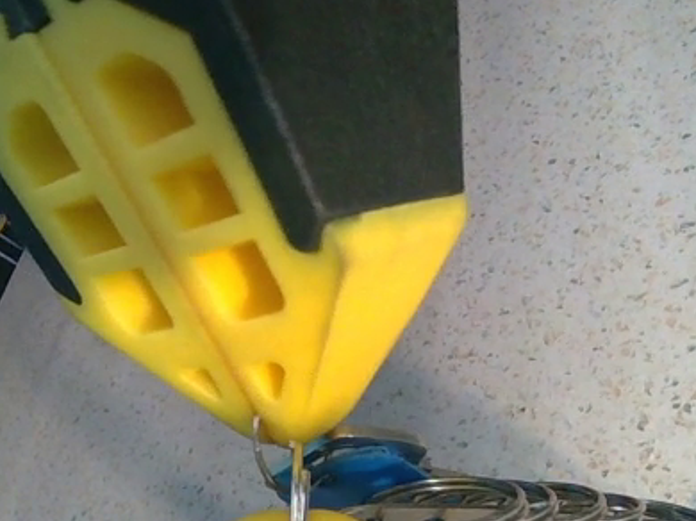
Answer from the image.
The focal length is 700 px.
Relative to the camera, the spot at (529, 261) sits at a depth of 31.3 centimetres.
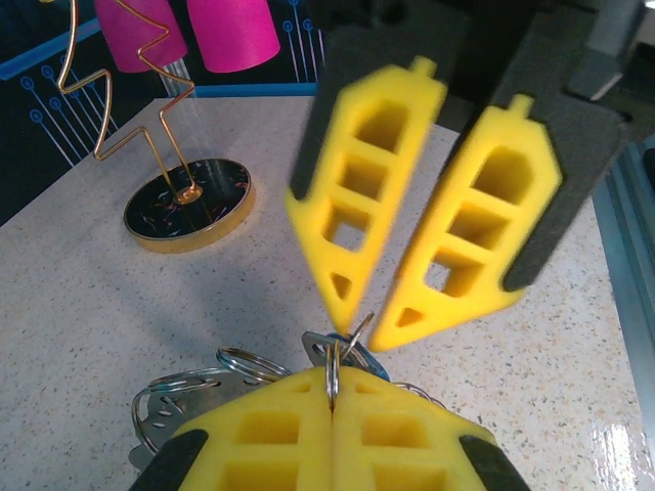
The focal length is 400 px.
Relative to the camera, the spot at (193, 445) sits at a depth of 6.1 centimetres.
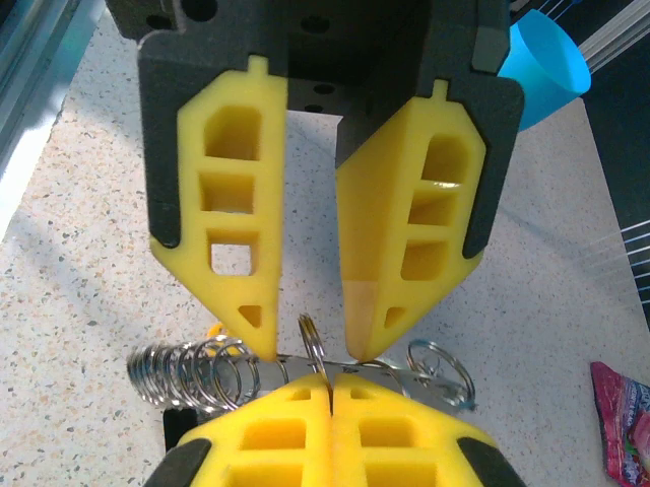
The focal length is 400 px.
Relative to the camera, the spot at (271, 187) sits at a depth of 7.9 centimetres.
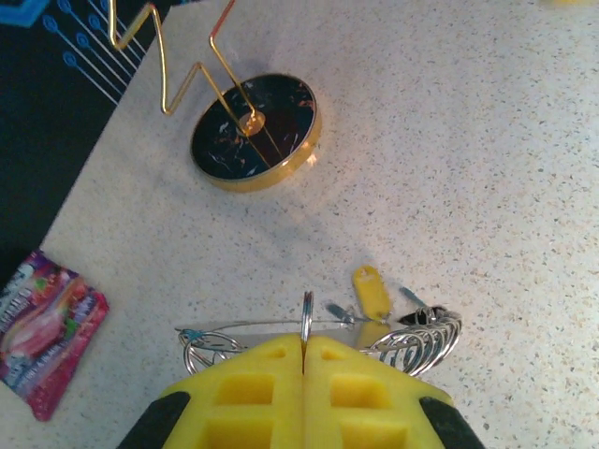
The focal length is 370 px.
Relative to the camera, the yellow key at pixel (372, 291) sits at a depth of 29.7 centimetres.
